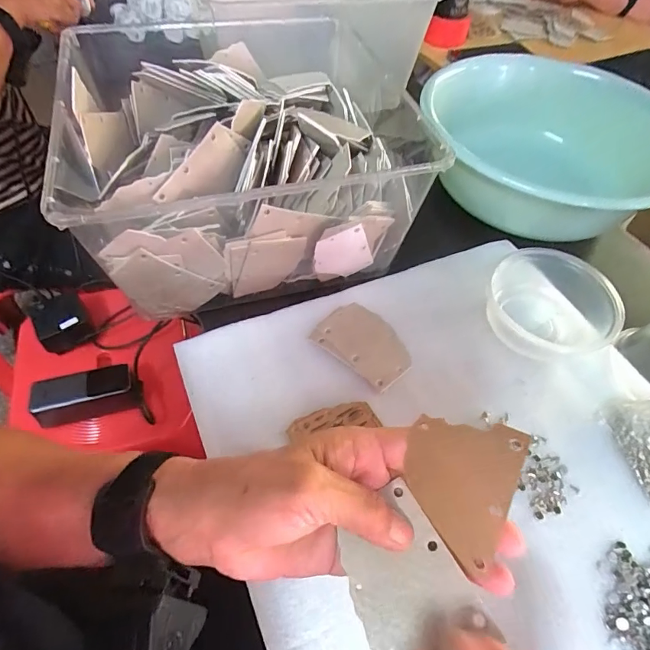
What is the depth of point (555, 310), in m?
0.367
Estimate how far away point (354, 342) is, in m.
0.383
